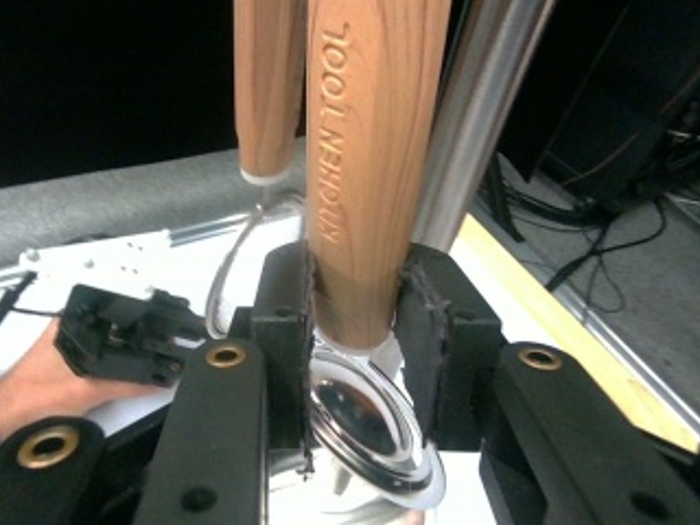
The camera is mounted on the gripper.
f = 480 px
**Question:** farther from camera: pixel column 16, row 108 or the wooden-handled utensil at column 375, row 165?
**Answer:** pixel column 16, row 108

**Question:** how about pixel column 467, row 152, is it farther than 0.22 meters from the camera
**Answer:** no

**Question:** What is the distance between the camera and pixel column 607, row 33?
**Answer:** 1.137 meters

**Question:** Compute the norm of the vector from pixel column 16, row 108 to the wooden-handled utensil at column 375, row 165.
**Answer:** 1.234 meters

